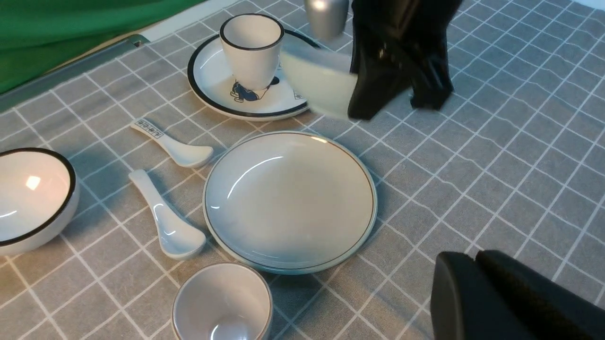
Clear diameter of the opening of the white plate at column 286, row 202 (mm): 166
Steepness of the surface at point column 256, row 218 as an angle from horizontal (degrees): 3
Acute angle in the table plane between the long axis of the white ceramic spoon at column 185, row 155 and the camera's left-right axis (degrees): 30
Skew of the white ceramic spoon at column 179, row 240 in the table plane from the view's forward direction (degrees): 47
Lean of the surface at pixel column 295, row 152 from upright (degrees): 69
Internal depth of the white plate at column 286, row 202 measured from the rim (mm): 14
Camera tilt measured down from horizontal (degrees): 52
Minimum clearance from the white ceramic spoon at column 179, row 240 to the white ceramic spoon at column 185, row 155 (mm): 33
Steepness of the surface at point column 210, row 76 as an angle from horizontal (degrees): 19
